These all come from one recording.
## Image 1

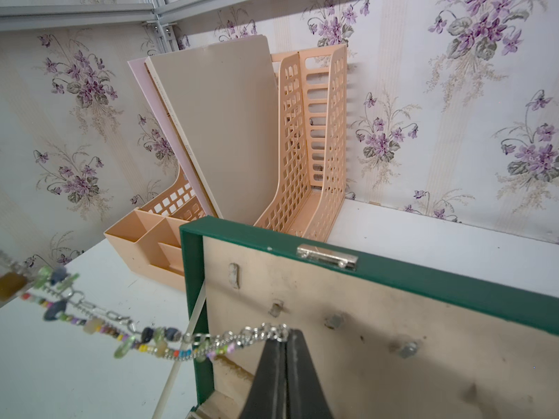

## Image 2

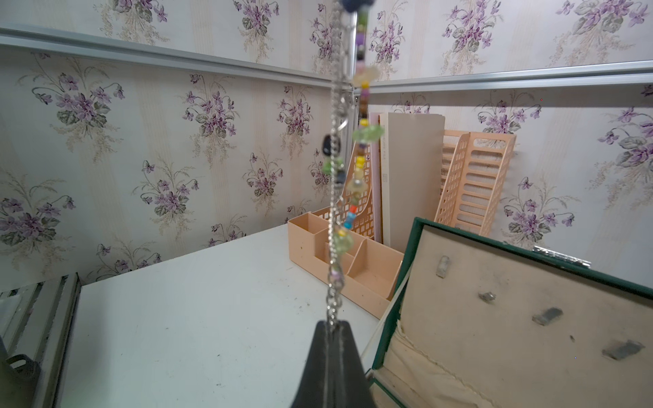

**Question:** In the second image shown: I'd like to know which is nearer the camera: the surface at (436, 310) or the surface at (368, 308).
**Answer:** The surface at (436, 310)

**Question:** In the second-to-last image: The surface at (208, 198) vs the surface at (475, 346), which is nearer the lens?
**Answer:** The surface at (475, 346)

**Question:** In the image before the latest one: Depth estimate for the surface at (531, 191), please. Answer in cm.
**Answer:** 38.2 centimeters

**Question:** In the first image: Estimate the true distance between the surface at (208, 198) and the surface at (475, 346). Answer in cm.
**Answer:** 31.9 centimeters

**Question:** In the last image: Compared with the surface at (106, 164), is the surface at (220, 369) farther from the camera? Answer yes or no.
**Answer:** No

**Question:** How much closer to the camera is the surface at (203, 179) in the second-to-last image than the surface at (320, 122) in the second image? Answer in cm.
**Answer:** 42.6 centimeters

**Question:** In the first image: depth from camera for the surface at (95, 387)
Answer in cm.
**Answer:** 29.8 centimeters

